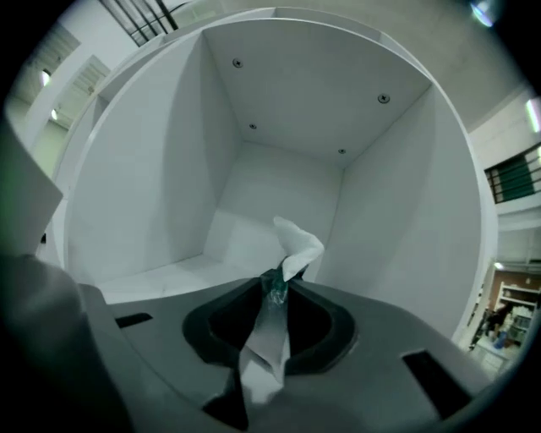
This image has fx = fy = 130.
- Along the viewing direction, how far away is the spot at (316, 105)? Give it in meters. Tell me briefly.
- The range from the camera to the spot at (316, 105) is 0.14 m.
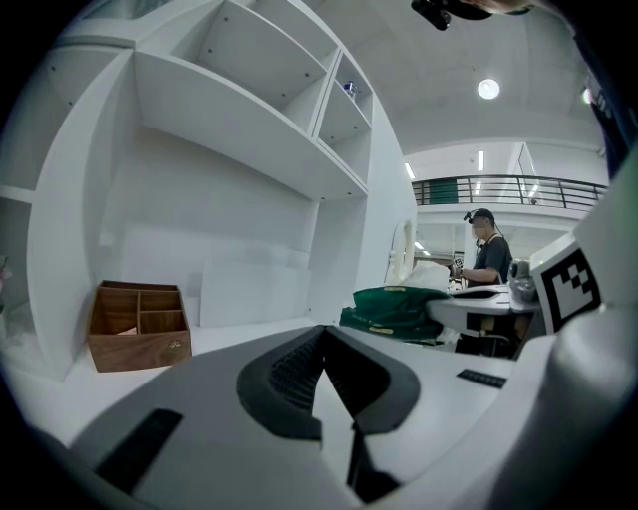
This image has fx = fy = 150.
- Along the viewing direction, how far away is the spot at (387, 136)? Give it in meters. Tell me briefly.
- The range from the camera to the spot at (387, 136) is 1.21 m.
